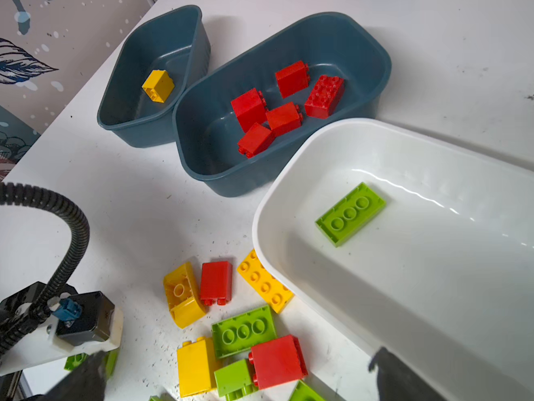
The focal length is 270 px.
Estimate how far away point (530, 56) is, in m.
0.293
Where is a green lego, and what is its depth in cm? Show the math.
Pixel: (354, 210)
Opposite edges: (326, 235), (374, 193)
Size in the image = sqrt((374 - 326)**2 + (235 - 193)**2) = 64 px
Actual size ~ 6.3 cm
Distance = focal length * actual size / size in the image = 270 * 6.3 / 64 = 26.6 cm
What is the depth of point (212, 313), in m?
0.299
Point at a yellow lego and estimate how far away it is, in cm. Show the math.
Pixel: (271, 289)
Opposite edges: (244, 259), (285, 304)
Size in the image = sqrt((285 - 244)**2 + (304 - 259)**2) = 61 px
Actual size ~ 6.2 cm
Distance = focal length * actual size / size in the image = 270 * 6.2 / 61 = 27.4 cm
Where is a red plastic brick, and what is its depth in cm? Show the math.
Pixel: (276, 359)
Opposite edges: (254, 368), (302, 354)
Size in the image = sqrt((302 - 254)**2 + (368 - 354)**2) = 50 px
Actual size ~ 4.2 cm
Distance = focal length * actual size / size in the image = 270 * 4.2 / 50 = 22.7 cm
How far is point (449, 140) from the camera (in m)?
0.285
